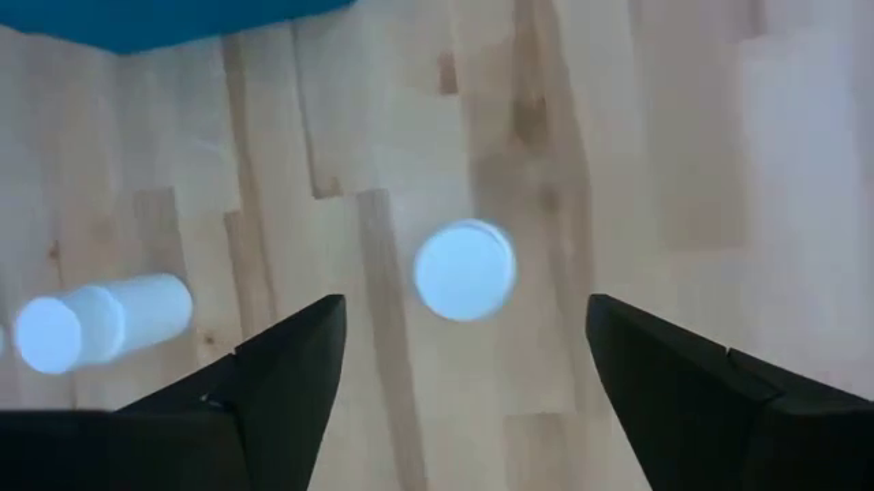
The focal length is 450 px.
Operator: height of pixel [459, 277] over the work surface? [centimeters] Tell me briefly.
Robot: Measured up from the work surface, pixel [459, 277] is at 7.1 centimeters.
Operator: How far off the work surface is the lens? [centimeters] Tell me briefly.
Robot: The lens's height over the work surface is 23.5 centimeters.
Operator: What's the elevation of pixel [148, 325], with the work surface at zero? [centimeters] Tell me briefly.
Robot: Pixel [148, 325] is 3.2 centimeters above the work surface.
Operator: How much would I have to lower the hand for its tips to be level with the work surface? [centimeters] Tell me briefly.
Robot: To bring its tips level with the work surface, the hand must descend 12.7 centimeters.
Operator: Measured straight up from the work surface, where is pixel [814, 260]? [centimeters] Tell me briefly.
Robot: Pixel [814, 260] is 0.0 centimeters above the work surface.
